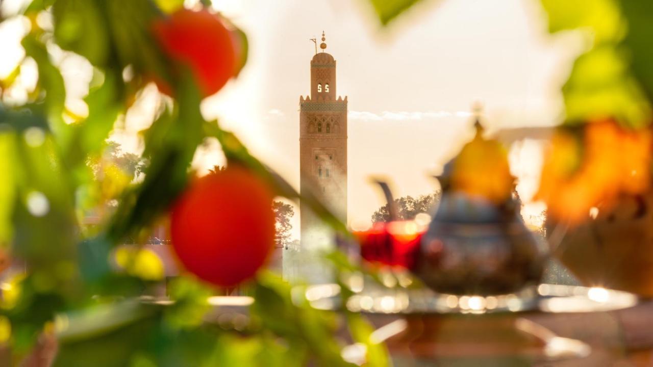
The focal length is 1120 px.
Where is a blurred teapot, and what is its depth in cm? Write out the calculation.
Location: (478, 228)
Edge pixels: (477, 116), (480, 294)
Size in pixels = sqrt((480 - 477)**2 + (294 - 116)**2) = 178 px
Actual size ~ 26.6 cm
Distance from the camera = focal length * actual size / size in pixels = 1120 * 26.6 / 178 = 167.4 cm
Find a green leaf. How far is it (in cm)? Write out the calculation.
Location: (163, 164)
Edge pixels: (116, 242), (196, 85)
Size in pixels = sqrt((196 - 116)**2 + (242 - 85)**2) = 176 px
Actual size ~ 9.2 cm
Distance from the camera = focal length * actual size / size in pixels = 1120 * 9.2 / 176 = 58.5 cm
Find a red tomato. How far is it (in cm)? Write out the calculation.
Location: (224, 226)
Edge pixels: (209, 281), (240, 168)
Size in pixels = sqrt((240 - 209)**2 + (281 - 168)**2) = 117 px
Actual size ~ 6.1 cm
Distance from the camera = focal length * actual size / size in pixels = 1120 * 6.1 / 117 = 58.4 cm
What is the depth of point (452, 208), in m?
1.71
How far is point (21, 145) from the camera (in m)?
0.59
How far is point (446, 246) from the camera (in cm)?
166.5
